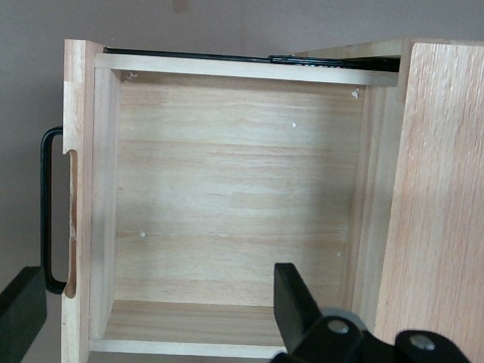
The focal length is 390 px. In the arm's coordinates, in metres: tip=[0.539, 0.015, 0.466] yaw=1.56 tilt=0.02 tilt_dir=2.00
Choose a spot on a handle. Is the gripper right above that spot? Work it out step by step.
Handle: pixel (49, 213)
Going straight down, the gripper lands at: (169, 139)
Error right in the picture ≈ -0.116 m
Error up in the picture ≈ -0.060 m
Picture right, in the arm's axes = (cos(yaw), sin(yaw)) = (cos(1.56), sin(1.56)) = (0.011, 1.000)
Picture up, in the arm's axes = (-sin(yaw), cos(yaw)) = (-1.000, 0.011)
Move = error right × picture right + error up × picture up = -0.116 × (0.011, 1.000) + (-0.060) × (-1.000, 0.011) = (0.059, -0.117) m
Target = tip + move = (0.539, 0.015) + (0.059, -0.117) = (0.598, -0.102) m
Distance to move = √(0.059² + (-0.117)²) = 0.131 m
Lined up (within 0.02 m)? 0.131 ≥ 0.02, so no
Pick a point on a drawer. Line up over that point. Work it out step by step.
Drawer: pixel (234, 193)
Going straight down, the gripper lands at: (169, 139)
Error right in the picture ≈ 0.071 m
Error up in the picture ≈ -0.060 m
Picture right, in the arm's axes = (cos(yaw), sin(yaw)) = (cos(1.56), sin(1.56)) = (0.011, 1.000)
Picture up, in the arm's axes = (-sin(yaw), cos(yaw)) = (-1.000, 0.011)
Move = error right × picture right + error up × picture up = 0.071 × (0.011, 1.000) + (-0.060) × (-1.000, 0.011) = (0.061, 0.070) m
Target = tip + move = (0.539, 0.015) + (0.061, 0.070) = (0.600, 0.085) m
Distance to move = √(0.061² + 0.070²) = 0.093 m
Lined up to begin with (within 0.02 m)? 0.093 ≥ 0.02, so no
